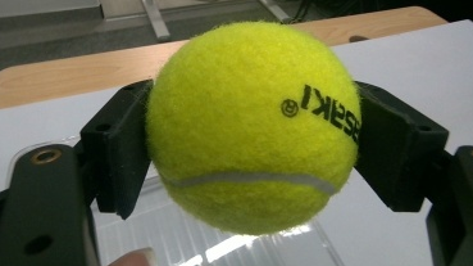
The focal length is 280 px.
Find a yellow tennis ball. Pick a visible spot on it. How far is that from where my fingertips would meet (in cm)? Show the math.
Where the fingertips would meet: pixel (243, 111), depth: about 10.8 cm
Yellow tennis ball: pixel (254, 116), depth: about 7.5 cm
Forward = object depth - fingertip depth = 7.5 - 10.8 = -3.3 cm
Right of the fingertips: about 0.2 cm
Down from the fingertips: about 0.3 cm
Straight-line distance = sqrt(forward^2 + right^2 + down^2) = sqrt((-3.3)^2 + 0.2^2 + 0.3^2) = 3.3 cm
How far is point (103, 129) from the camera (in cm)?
7.9
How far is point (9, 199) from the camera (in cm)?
5.9
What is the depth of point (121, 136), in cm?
7.8
